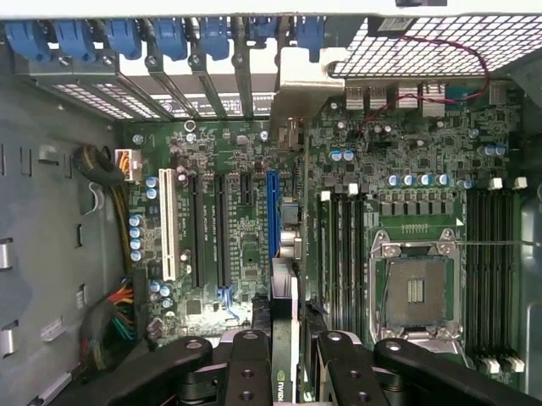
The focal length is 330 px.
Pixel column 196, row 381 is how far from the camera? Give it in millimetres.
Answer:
91
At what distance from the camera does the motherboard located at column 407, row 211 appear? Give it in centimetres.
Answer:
26.6
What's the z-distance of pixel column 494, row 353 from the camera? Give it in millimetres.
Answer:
274
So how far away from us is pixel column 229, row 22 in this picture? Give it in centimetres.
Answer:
14.7
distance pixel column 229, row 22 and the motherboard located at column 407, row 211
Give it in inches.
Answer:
7.7
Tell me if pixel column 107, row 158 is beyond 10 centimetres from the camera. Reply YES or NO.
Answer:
YES
